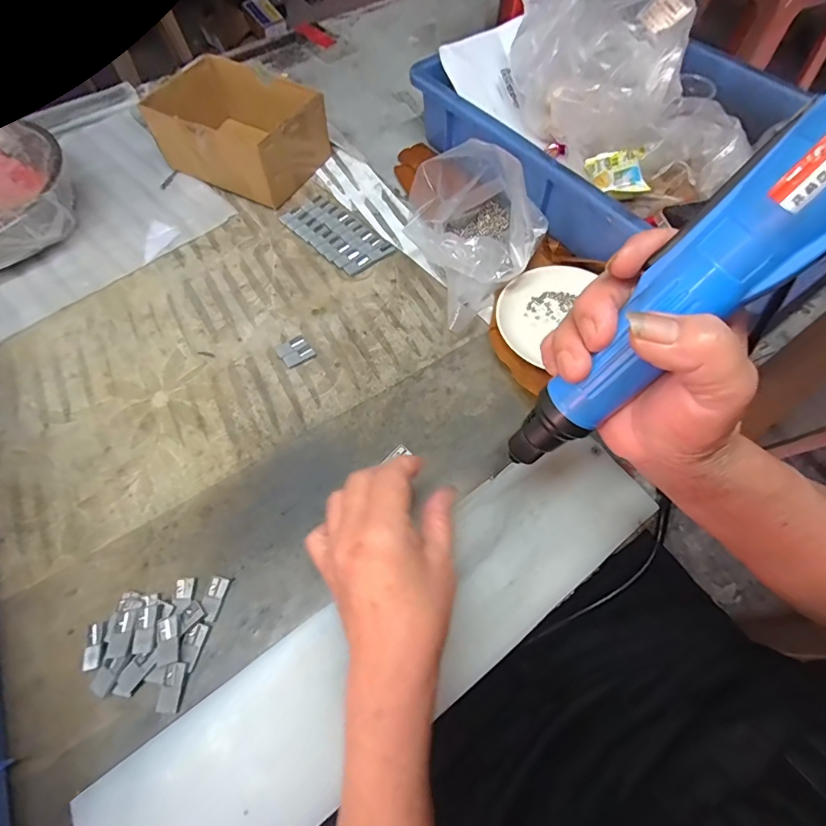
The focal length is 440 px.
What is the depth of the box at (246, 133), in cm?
50.5
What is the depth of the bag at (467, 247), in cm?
41.5
